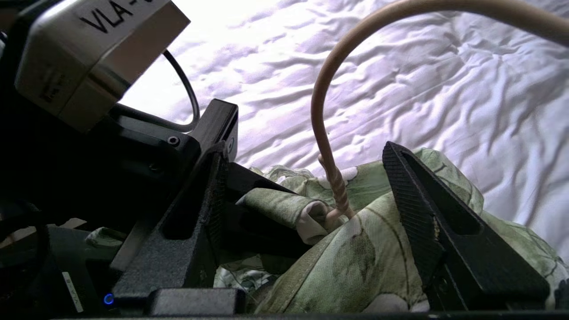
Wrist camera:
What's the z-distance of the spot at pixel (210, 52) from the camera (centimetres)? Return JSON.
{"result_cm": 57.6}

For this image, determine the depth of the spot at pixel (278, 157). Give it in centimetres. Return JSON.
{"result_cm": 51.8}

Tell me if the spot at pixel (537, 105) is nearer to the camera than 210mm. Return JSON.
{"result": false}

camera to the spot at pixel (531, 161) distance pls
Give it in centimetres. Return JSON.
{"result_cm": 48.2}

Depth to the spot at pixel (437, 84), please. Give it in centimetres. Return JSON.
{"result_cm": 53.0}

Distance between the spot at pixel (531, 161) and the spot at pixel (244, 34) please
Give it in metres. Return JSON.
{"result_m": 0.576}

